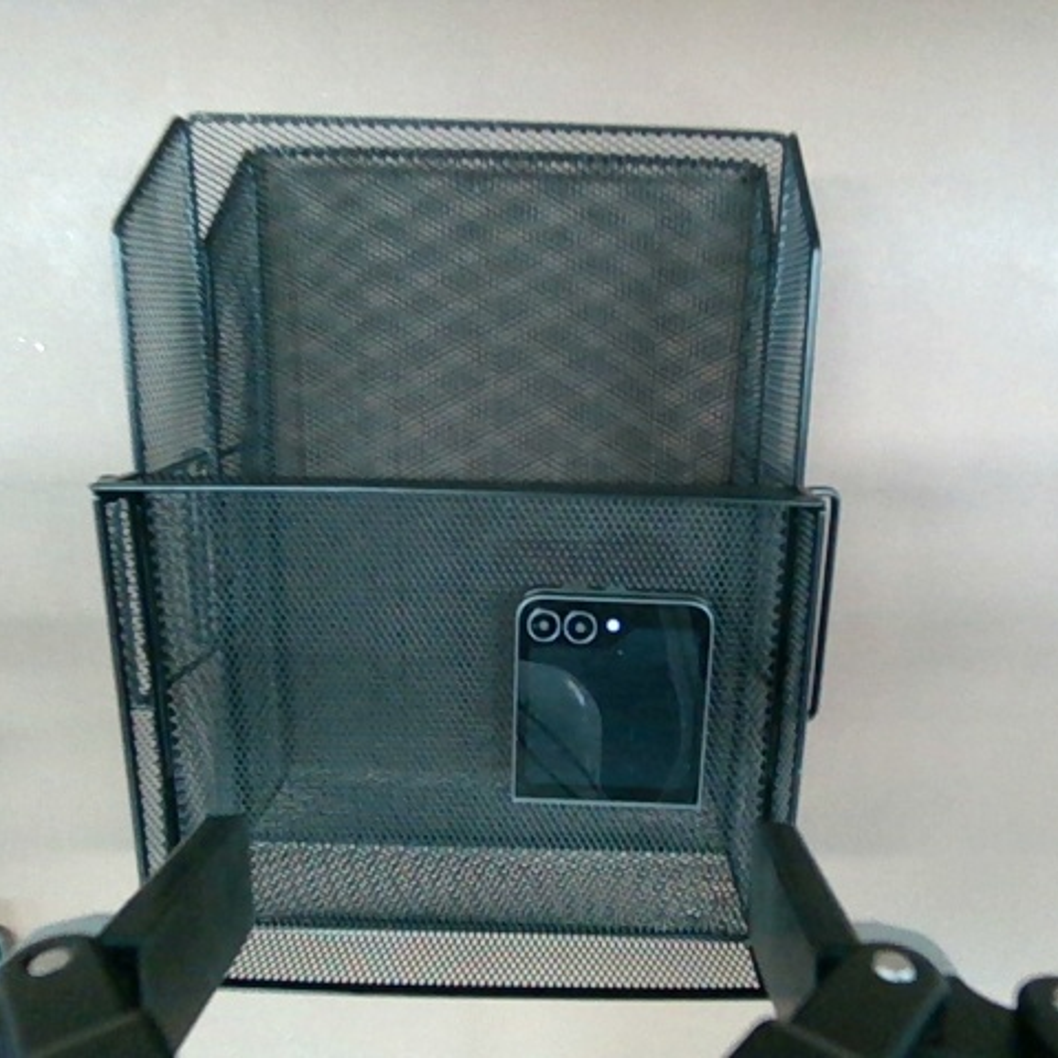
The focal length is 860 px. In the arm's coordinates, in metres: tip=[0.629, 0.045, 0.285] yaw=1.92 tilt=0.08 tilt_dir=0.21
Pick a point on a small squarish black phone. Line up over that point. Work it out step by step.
Small squarish black phone: at (611, 662)
Where the gripper would land: (535, 617)
Gap right in the image ≈ 0.027 m
Gap up in the image ≈ -0.016 m
Image right, in the arm's axes = (cos(yaw), sin(yaw)) = (cos(1.92), sin(1.92)) = (-0.342, 0.940)
Image up, in the arm's axes = (-sin(yaw), cos(yaw)) = (-0.940, -0.342)
Move = gap right · image right + gap up · image up = 0.027 · (-0.342, 0.940) + (-0.016) · (-0.940, -0.342) = (0.006, 0.031) m
New position = tip + move = (0.629, 0.045) + (0.006, 0.031) = (0.635, 0.076) m
Length of the move = √(0.006² + 0.031²) = 0.032 m
Lined up before the move (within 0.02 m)? 0.032 ≥ 0.02, so no
